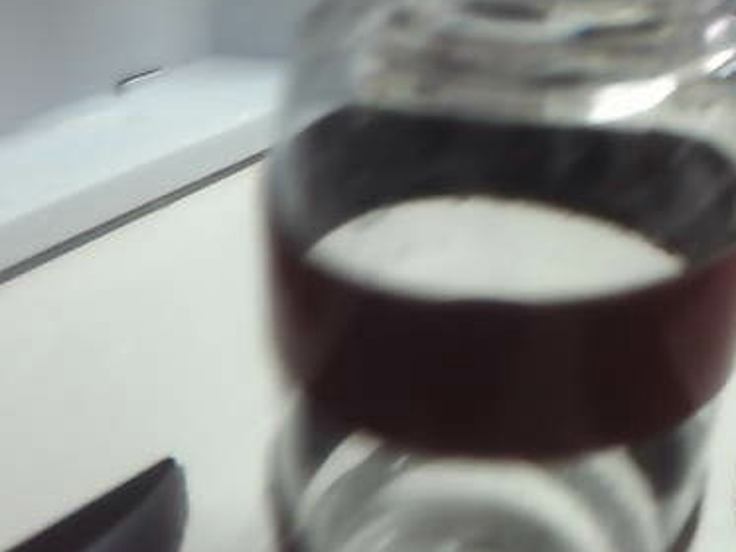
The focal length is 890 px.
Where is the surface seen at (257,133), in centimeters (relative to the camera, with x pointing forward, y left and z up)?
(33.9, 4.1, 5.4)

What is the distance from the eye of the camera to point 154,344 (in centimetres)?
26.2

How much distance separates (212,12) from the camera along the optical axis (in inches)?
13.61

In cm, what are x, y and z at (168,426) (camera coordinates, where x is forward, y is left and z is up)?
(23.6, 5.0, -3.8)

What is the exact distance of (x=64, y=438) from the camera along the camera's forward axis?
0.771 ft

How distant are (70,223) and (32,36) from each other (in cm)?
6.4

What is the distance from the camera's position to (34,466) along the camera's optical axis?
0.228m

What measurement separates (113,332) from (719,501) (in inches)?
6.77

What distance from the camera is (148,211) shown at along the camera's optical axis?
0.314m

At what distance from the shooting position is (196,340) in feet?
0.863

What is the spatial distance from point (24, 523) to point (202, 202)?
0.138m

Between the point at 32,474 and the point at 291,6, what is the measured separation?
0.194 metres

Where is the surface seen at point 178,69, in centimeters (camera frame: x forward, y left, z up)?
(35.3, 7.2, 7.9)

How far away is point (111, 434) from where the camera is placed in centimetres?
23.5

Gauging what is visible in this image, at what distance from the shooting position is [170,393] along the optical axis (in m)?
0.245

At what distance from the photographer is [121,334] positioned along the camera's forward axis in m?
0.268
